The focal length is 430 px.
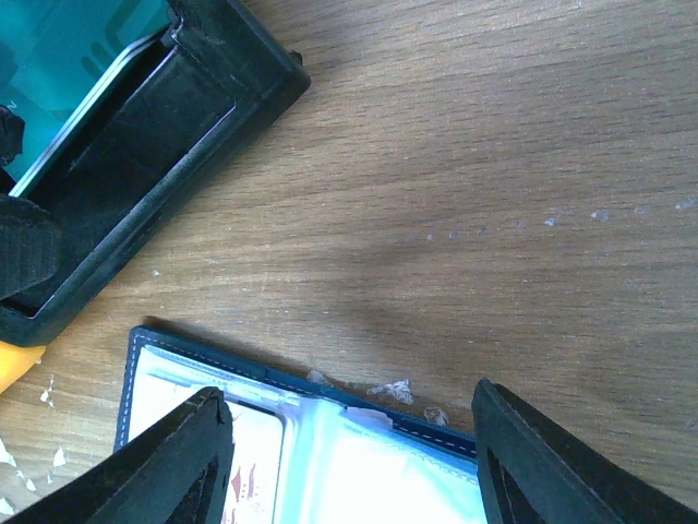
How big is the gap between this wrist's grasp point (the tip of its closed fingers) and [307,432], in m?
0.031

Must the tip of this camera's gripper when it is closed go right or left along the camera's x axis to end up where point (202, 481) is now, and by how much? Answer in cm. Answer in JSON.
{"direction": "left", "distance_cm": 2.9}

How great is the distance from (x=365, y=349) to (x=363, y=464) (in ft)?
0.098

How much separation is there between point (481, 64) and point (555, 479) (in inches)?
3.68

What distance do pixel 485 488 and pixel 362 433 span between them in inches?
1.33

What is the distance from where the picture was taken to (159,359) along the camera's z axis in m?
0.136

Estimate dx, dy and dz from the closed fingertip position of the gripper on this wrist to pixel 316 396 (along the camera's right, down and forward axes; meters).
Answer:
(-0.010, 0.005, 0.027)

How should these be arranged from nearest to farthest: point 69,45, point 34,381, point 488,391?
point 488,391 < point 69,45 < point 34,381

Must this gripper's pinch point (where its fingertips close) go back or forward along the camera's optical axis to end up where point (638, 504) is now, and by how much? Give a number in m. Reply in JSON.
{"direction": "back", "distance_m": 0.044}

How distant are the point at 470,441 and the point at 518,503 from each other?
0.027 meters

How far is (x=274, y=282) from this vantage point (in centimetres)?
13.2

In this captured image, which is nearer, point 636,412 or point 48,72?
point 636,412

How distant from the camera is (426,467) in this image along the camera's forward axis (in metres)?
0.103

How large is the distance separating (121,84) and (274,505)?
11.6 cm

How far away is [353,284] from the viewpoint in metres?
0.122

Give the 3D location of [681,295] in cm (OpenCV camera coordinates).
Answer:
(7.2, 0.7, 9.2)

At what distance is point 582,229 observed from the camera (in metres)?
0.099

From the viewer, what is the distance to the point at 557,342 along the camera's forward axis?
3.99 inches

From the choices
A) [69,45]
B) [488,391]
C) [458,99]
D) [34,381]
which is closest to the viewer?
[488,391]

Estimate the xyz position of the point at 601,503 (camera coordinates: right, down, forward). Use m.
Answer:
(0.031, 0.029, 0.052)

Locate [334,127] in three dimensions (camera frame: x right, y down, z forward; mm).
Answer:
(-5, -39, 123)

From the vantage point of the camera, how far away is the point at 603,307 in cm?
9.7

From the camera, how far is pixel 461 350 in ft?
0.362

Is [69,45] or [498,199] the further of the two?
[69,45]

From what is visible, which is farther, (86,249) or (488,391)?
(86,249)

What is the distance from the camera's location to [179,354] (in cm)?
13.9

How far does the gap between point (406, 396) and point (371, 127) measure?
0.075 metres
